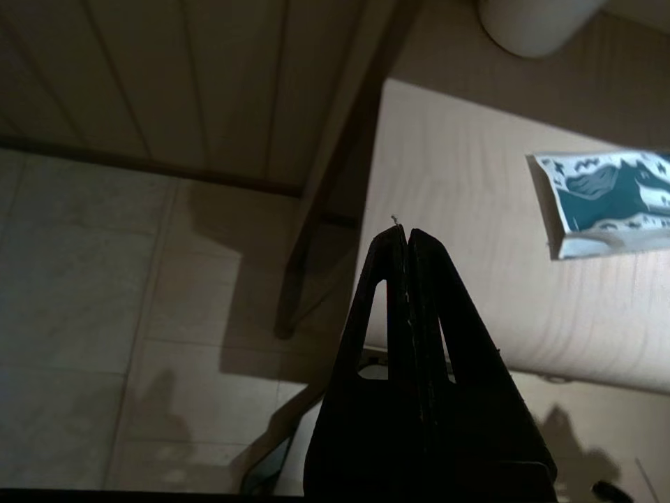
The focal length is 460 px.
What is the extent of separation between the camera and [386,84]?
364 mm

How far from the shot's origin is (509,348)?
33.6 centimetres

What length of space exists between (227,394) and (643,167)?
893 mm

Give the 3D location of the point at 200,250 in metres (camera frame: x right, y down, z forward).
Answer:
(-0.306, -0.003, 1.076)

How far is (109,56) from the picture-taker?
0.67 meters

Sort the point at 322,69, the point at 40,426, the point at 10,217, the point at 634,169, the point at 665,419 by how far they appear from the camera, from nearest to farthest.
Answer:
the point at 634,169, the point at 322,69, the point at 40,426, the point at 10,217, the point at 665,419

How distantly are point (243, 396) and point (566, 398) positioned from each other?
0.82m

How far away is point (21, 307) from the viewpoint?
987 millimetres

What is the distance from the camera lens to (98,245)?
104.4cm

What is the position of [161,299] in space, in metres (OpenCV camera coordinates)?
(-0.381, 0.106, 1.037)

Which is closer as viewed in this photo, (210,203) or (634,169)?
(634,169)

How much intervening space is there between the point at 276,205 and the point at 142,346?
1.437 feet

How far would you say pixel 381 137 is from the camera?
353 millimetres

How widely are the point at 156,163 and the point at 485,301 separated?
90.4 cm

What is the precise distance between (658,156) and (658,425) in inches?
43.31

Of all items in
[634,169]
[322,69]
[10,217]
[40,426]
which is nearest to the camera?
[634,169]

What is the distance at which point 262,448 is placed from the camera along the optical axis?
99.7cm

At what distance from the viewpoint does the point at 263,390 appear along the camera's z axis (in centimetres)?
102.2

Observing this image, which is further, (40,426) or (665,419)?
(665,419)

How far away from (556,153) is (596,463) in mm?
1073

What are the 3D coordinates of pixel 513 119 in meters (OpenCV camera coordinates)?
(0.152, -0.113, 0.376)

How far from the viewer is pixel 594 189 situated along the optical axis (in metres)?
0.37
